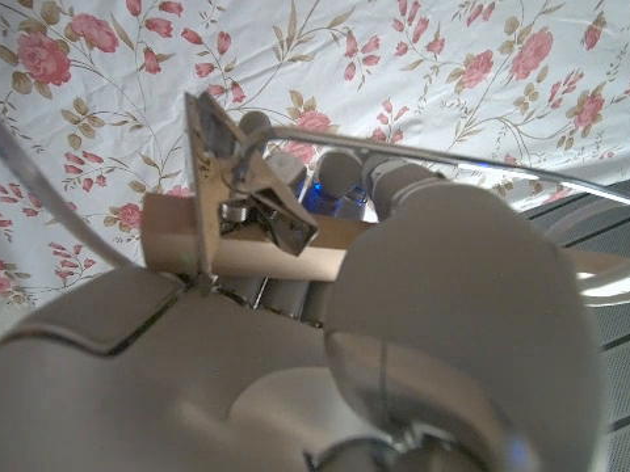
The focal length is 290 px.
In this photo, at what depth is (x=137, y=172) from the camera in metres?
0.422

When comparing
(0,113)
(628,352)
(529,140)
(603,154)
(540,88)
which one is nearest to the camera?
(0,113)

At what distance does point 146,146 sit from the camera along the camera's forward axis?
40.3cm

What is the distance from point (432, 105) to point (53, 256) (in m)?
0.688

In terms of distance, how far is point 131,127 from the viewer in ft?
1.250

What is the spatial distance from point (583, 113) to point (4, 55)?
0.896 m

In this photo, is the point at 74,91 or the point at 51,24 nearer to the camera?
the point at 51,24

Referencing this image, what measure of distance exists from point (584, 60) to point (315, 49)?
46.5 centimetres

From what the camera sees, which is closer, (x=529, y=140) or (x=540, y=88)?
(x=540, y=88)

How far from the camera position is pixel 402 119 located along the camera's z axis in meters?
0.501

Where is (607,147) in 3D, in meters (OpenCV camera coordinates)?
(0.622, -0.174, 0.697)

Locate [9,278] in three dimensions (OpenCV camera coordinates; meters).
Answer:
(-0.549, 0.071, 0.472)

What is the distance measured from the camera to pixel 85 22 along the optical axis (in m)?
0.299

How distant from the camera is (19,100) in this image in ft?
1.050

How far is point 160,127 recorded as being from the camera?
39.3 centimetres

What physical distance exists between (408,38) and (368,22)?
0.067 metres

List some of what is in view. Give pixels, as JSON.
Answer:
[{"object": "metal clip", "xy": [255, 209]}]

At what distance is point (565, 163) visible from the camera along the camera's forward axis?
26.99 inches
